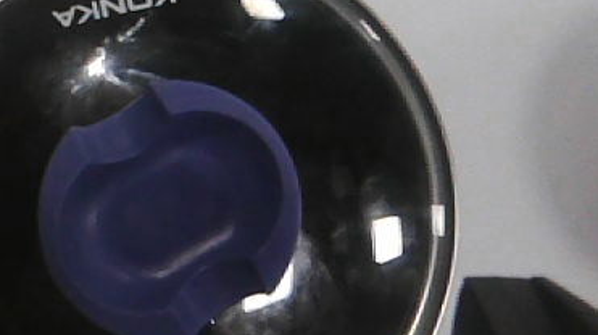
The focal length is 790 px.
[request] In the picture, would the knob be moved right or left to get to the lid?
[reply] right
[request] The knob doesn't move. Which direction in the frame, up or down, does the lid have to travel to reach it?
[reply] down
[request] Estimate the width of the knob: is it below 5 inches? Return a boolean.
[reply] true
